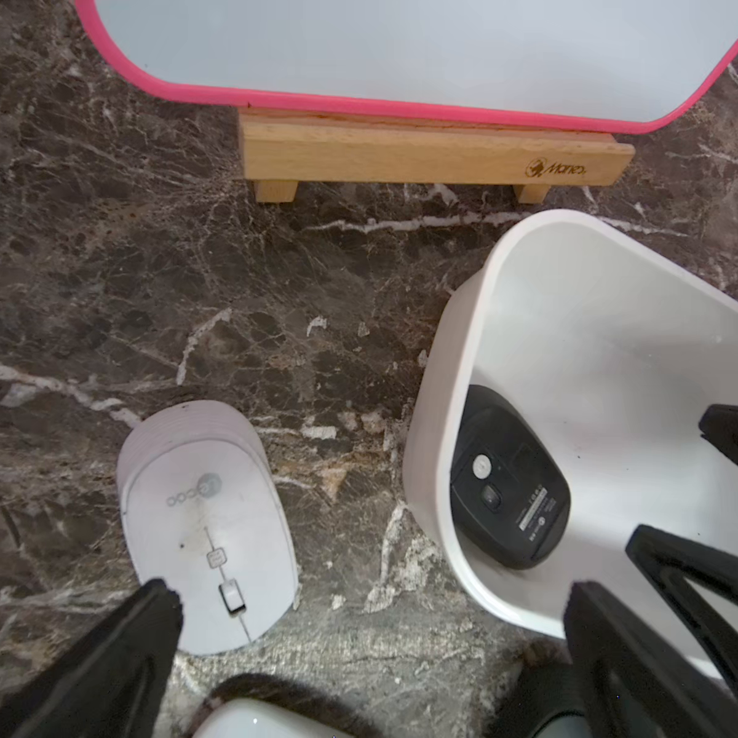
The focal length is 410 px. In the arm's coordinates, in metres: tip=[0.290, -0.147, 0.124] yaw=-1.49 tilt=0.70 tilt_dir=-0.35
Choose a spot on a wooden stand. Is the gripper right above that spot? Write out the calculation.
Wooden stand: at (297, 147)
Going straight down, the gripper lands at: (298, 516)
Offset right in the picture ≈ -0.012 m
Offset up in the picture ≈ 0.136 m
Picture right, in the arm's axes = (cos(yaw), sin(yaw)) = (cos(-1.49), sin(-1.49)) = (0.081, -0.997)
Picture up, in the arm's axes = (-sin(yaw), cos(yaw)) = (0.997, 0.081)
Move = offset right × picture right + offset up × picture up = -0.012 × (0.081, -0.997) + 0.136 × (0.997, 0.081) = (0.135, 0.023) m
New position = tip + move = (0.290, -0.147) + (0.135, 0.023) = (0.425, -0.124) m
Length of the move = √(0.135² + 0.023²) = 0.137 m
Lined up (within 0.02 m)? 0.137 ≥ 0.02, so no
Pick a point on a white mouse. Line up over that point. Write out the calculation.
White mouse: at (207, 534)
Going straight down, the gripper lands at: (298, 516)
Offset right in the picture ≈ -0.039 m
Offset up in the picture ≈ 0.001 m
Picture right, in the arm's axes = (cos(yaw), sin(yaw)) = (cos(-1.49), sin(-1.49)) = (0.081, -0.997)
Picture up, in the arm's axes = (-sin(yaw), cos(yaw)) = (0.997, 0.081)
Move = offset right × picture right + offset up × picture up = -0.039 × (0.081, -0.997) + 0.001 × (0.997, 0.081) = (-0.002, 0.039) m
New position = tip + move = (0.290, -0.147) + (-0.002, 0.039) = (0.288, -0.108) m
Length of the move = √((-0.002)² + 0.039²) = 0.039 m
Lined up before the move (within 0.02 m)? 0.039 ≥ 0.02, so no
